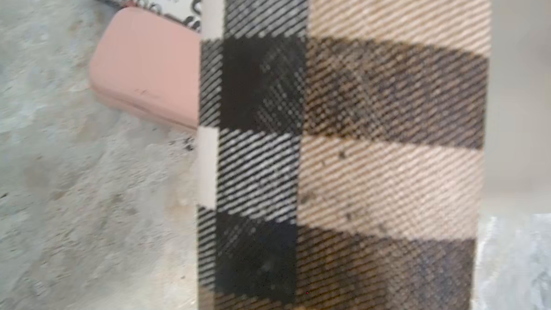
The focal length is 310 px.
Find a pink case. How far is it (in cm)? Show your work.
Position in the image: (146, 57)
Opposite edges: (136, 114), (168, 20)
Apparent size = √((168 − 136)² + (114 − 20)²) = 99 px
Actual size ≈ 7.0 cm
Depth = focal length × actual size ÷ apparent size = 310 × 7.0 ÷ 99 = 21.9 cm
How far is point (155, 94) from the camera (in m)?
0.214
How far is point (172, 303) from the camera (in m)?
0.206
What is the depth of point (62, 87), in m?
0.220
